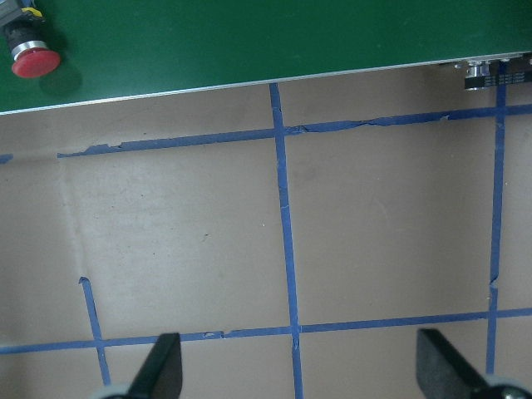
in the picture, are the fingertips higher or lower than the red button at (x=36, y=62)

lower

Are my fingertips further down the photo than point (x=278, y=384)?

no

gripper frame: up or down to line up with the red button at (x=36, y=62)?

up

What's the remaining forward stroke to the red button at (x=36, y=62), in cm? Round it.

19 cm

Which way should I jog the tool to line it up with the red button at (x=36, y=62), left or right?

left

